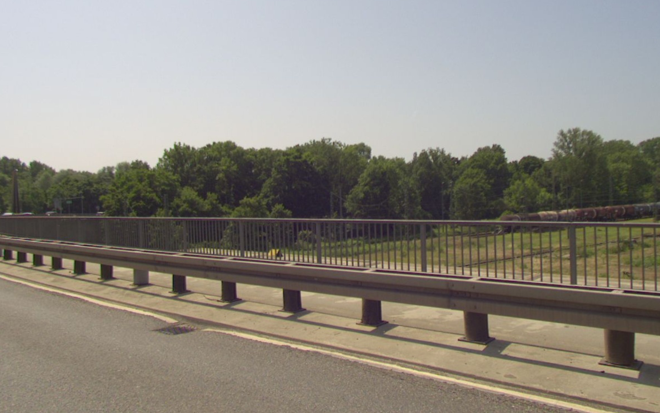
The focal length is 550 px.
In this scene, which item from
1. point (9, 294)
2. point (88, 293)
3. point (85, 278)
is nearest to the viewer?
point (88, 293)

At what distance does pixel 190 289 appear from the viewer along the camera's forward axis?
374 inches

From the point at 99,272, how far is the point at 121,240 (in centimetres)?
558

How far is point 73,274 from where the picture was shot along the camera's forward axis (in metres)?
11.7

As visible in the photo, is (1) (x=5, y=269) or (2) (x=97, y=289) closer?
(2) (x=97, y=289)

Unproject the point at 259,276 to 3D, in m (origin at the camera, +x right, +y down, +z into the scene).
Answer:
(-0.93, 0.90, 7.29)

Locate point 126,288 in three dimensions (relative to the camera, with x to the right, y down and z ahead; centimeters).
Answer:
(-371, 145, 1001)

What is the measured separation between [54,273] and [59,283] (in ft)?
5.23

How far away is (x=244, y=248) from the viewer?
1202cm

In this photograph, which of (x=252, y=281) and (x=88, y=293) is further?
(x=88, y=293)

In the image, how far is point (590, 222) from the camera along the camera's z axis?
748 centimetres

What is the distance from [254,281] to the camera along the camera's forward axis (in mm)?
7321

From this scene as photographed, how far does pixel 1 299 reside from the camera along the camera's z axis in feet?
32.0

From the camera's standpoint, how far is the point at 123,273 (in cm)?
1183

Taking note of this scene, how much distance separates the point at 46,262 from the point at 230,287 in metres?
8.03

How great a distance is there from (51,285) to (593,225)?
32.3 ft

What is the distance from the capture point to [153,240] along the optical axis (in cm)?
1520

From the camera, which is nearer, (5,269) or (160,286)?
(160,286)

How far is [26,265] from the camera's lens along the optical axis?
47.5ft

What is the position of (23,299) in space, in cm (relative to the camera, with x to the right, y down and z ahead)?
(-548, 160, 977)

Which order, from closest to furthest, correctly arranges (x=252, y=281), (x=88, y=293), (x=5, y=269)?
(x=252, y=281)
(x=88, y=293)
(x=5, y=269)

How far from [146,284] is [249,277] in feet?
11.7

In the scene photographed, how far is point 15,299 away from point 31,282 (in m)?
1.87
